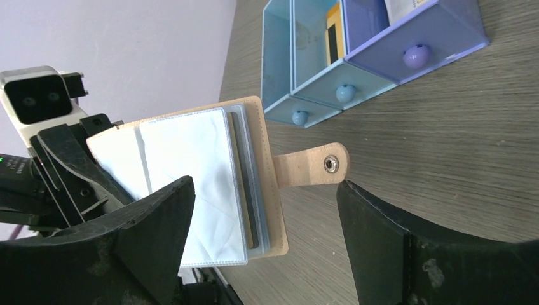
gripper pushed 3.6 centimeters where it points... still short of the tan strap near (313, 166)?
No.
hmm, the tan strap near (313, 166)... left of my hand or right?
right
